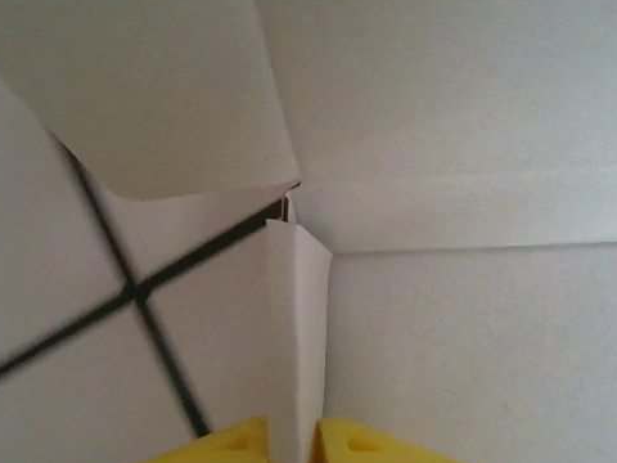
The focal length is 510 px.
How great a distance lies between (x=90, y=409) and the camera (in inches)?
4.20

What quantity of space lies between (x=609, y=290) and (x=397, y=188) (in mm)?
50

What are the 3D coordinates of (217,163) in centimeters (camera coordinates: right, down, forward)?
(-1.3, -1.0, 7.5)

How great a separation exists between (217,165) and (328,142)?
0.054 ft

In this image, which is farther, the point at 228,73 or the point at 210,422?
the point at 210,422

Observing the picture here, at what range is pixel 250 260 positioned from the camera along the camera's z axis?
0.110m

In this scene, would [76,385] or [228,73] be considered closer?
[228,73]

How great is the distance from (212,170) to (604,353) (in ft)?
0.266

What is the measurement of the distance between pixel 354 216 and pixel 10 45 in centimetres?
6.0

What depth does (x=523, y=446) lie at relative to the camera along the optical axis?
9.6 cm

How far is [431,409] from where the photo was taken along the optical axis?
0.099 metres

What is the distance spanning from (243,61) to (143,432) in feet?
0.269

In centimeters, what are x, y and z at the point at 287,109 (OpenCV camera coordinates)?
(-0.3, -1.6, 6.6)

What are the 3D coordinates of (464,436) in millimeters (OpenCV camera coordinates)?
(30, 40, 97)

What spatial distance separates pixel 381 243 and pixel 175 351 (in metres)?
0.049

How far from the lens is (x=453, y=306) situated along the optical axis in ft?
0.339

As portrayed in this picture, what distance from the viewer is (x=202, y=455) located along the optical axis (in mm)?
73

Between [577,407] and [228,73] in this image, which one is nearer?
[228,73]

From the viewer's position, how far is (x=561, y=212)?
94 mm

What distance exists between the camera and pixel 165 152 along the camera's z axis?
0.071 meters

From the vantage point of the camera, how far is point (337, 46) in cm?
5.8
